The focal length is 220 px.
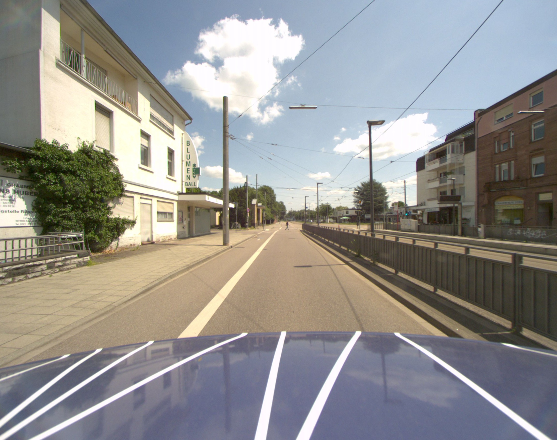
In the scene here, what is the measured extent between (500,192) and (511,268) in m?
21.2

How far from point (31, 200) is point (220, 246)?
8.30m

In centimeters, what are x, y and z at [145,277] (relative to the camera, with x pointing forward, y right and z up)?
(649, -385, -167)

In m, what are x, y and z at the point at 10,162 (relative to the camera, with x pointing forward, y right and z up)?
(6.65, -7.79, 1.66)

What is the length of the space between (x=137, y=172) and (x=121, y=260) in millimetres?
5792

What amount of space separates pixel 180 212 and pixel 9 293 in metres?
12.7

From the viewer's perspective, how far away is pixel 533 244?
12059 mm

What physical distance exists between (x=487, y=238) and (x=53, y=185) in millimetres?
23125

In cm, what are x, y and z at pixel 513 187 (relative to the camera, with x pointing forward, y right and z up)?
(2184, 2392, 332)

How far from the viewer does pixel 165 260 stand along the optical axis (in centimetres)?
910

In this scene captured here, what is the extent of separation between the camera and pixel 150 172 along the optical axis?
13635 millimetres

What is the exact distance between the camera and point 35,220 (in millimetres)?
7491

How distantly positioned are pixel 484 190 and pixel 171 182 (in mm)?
33639

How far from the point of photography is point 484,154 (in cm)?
2568

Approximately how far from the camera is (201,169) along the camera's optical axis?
1809 cm

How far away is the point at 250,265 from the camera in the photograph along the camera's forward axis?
330 inches

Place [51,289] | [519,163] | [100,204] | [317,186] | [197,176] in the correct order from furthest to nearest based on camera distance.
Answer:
[519,163]
[317,186]
[197,176]
[100,204]
[51,289]

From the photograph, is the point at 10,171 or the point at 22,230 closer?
the point at 10,171

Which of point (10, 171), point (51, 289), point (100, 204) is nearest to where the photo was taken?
point (51, 289)

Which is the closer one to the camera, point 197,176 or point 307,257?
point 307,257

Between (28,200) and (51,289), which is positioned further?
(28,200)

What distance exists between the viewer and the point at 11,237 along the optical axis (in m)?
6.85

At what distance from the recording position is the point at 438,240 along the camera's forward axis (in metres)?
16.6
